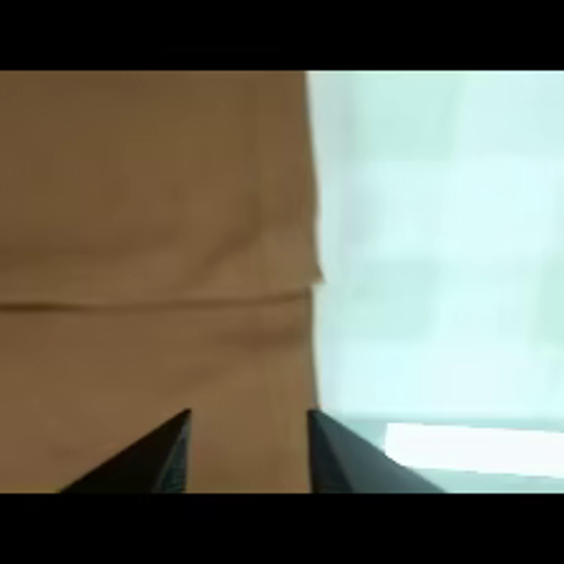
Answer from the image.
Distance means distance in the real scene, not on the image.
<question>What distance separates point 434,180 from point 328,235?</question>
<answer>~0.045 meters</answer>
<question>How far is point 36,353 from me, looking through this camera?</question>
<answer>~0.266 meters</answer>
<question>What distance separates point 263,308 from the camera?</question>
<answer>~0.243 meters</answer>
<question>Depth to point 346,462, please.</question>
<answer>~0.150 meters</answer>
<question>Estimate the distance that separates point 119,313 and point 514,351.</question>
<answer>~0.173 meters</answer>
<question>Where along the depth axis is point 514,351, counting from the camera?</question>
<answer>~0.251 meters</answer>
